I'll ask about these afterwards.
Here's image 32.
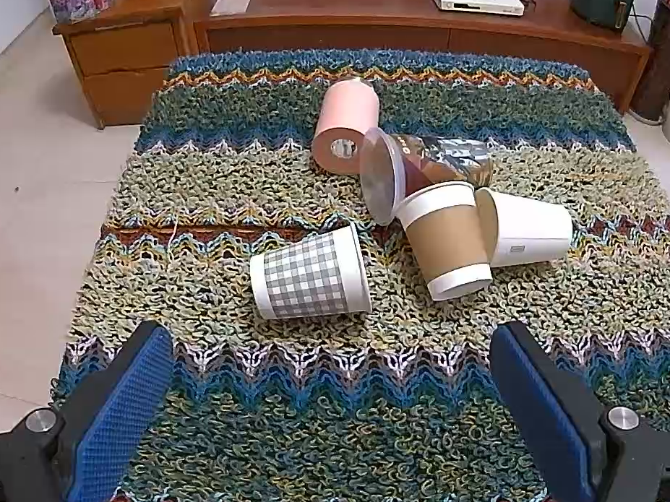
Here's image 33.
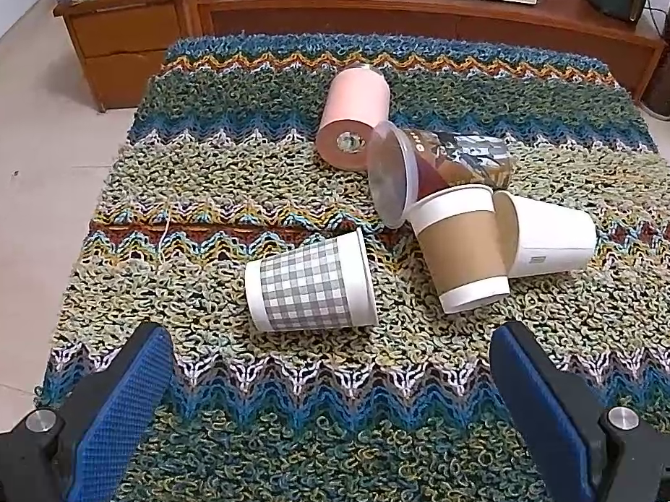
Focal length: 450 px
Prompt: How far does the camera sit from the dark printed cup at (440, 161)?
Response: 13.4 inches

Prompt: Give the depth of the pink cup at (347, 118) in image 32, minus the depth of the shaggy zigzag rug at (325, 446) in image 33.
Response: 6.1 inches

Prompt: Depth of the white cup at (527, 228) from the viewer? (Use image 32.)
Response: 13.5 inches

